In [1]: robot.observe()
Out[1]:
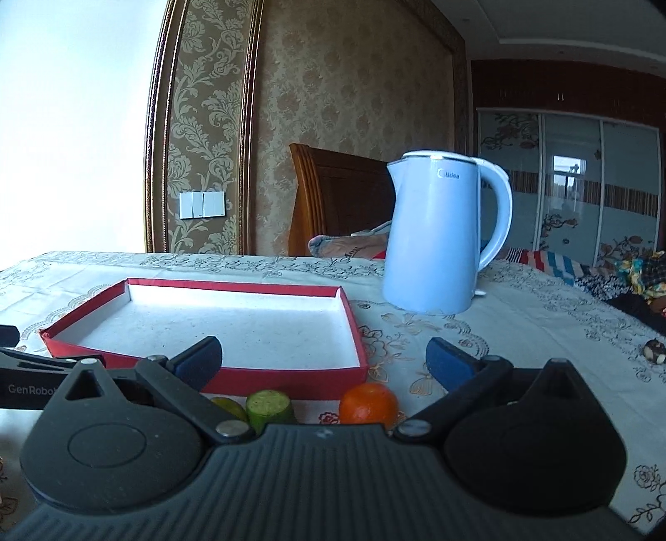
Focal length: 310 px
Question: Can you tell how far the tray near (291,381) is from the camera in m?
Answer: about 0.230 m

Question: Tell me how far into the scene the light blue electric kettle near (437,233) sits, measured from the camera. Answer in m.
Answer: about 0.415 m

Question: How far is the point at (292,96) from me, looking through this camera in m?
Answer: about 1.264 m

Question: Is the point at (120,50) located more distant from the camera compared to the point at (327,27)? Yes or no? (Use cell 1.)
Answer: no

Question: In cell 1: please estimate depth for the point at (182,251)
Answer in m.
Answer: about 1.004 m

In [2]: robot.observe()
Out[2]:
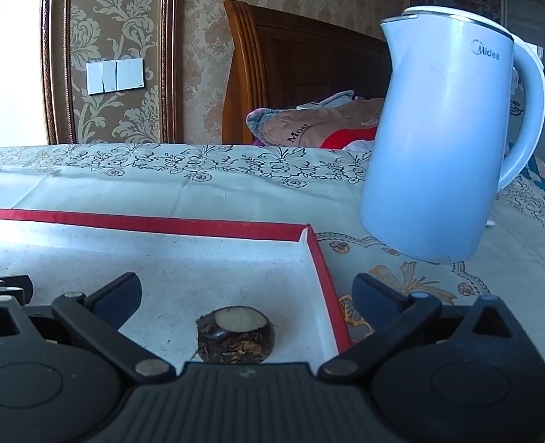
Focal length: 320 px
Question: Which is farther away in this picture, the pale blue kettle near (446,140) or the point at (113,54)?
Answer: the point at (113,54)

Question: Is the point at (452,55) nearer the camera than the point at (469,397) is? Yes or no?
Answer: no

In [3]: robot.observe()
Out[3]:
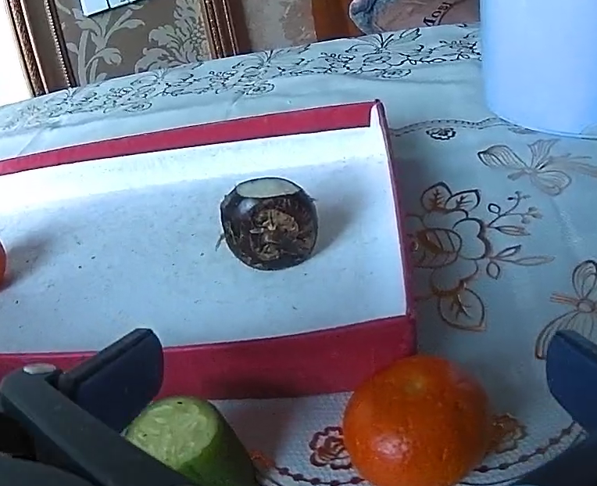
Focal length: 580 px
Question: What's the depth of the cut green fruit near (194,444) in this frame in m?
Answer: about 0.162 m

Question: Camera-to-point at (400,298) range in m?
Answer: about 0.239 m

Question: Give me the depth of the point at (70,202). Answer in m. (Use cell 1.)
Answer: about 0.738 m

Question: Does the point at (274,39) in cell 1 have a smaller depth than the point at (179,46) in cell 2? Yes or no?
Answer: no

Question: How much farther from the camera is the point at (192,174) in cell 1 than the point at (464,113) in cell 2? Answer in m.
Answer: 0.747 m

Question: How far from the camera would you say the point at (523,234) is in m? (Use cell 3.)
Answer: about 0.259 m

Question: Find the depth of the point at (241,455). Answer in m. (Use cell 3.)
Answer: about 0.173 m

